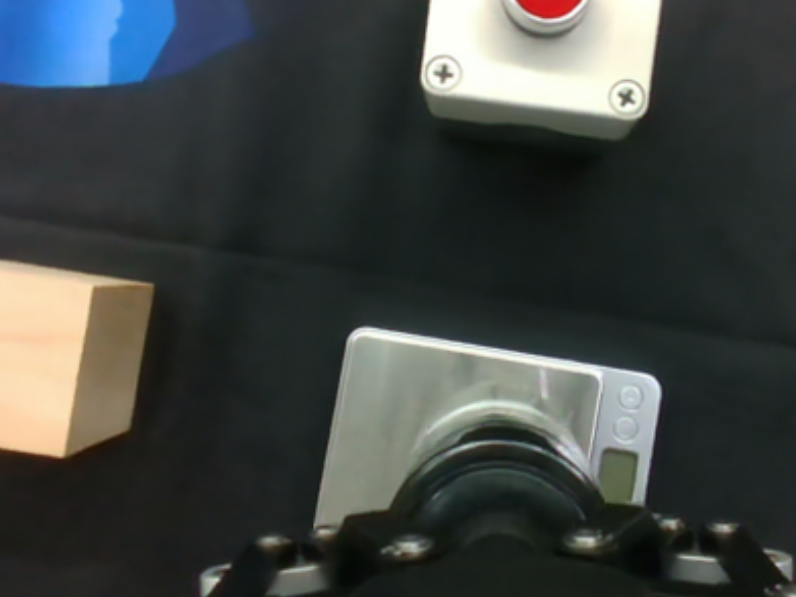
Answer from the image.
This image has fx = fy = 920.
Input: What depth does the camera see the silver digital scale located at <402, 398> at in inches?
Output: Approx. 14.3 inches
